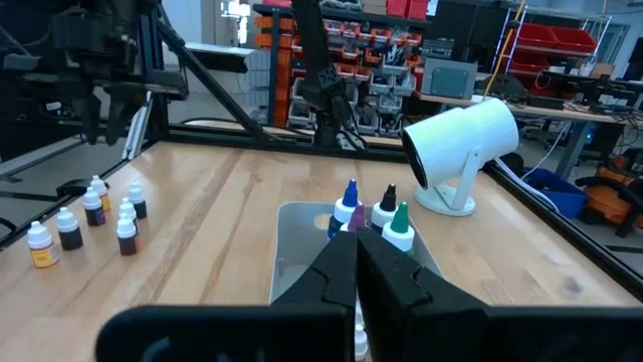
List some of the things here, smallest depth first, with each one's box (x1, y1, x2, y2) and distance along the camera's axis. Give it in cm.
- bottle with green cap: [382, 202, 415, 255], 27.6 cm
- bottle with blue cap: [328, 179, 358, 241], 30.7 cm
- bottle with black cap: [371, 184, 398, 234], 30.7 cm
- gray plastic bin: [269, 202, 442, 303], 35.7 cm
- white cylindrical device: [402, 99, 518, 188], 48.0 cm
- orange storage bin: [371, 28, 392, 42], 206.2 cm
- orange storage bin: [405, 33, 422, 46], 207.9 cm
- orange storage bin: [365, 49, 382, 64], 210.4 cm
- orange storage bin: [355, 66, 372, 80], 214.2 cm
- orange storage bin: [406, 54, 422, 67], 216.5 cm
- blue plastic bin: [527, 169, 587, 218], 233.5 cm
- orange storage bin: [277, 50, 291, 67], 235.7 cm
- red plastic bin: [551, 27, 597, 53], 366.6 cm
- red plastic bin: [509, 52, 550, 75], 371.0 cm

